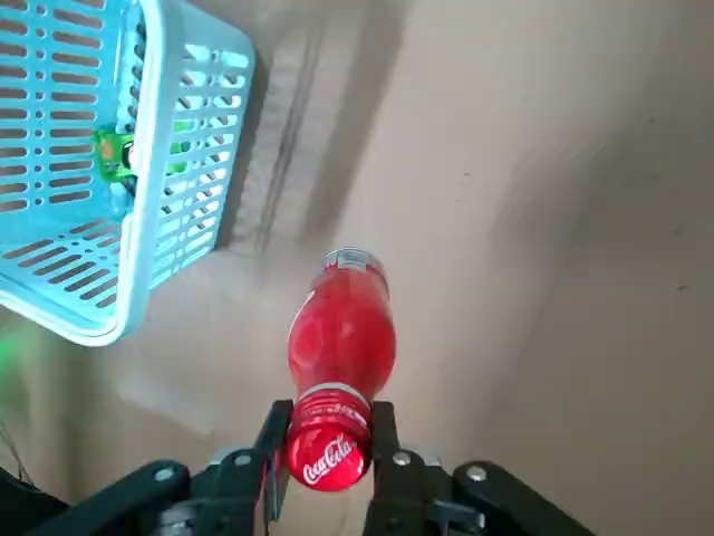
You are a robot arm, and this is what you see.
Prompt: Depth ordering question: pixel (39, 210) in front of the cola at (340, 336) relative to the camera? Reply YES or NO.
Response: NO

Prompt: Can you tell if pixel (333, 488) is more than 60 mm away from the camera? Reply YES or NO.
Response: YES

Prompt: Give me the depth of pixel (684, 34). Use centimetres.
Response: From where the picture was taken, pixel (684, 34) is about 33.6 cm away.

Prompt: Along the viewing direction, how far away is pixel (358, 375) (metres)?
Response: In this image, the depth of pixel (358, 375) is roughly 0.160 m.

